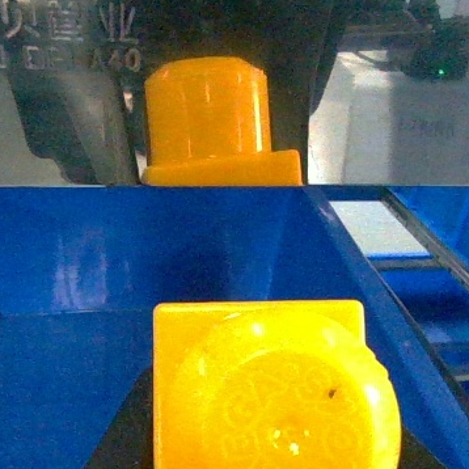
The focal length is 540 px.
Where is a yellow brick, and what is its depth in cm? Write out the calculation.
Location: (269, 448)
Endpoints: (153, 436), (401, 436)
Size in the image = 401 - 153 = 248 px
Real size ~ 3.1 cm
Depth = focal length * real size / size in the image = 540 * 3.1 / 248 = 6.8 cm
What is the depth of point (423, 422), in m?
0.296
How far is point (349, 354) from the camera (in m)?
0.065
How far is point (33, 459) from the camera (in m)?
0.460
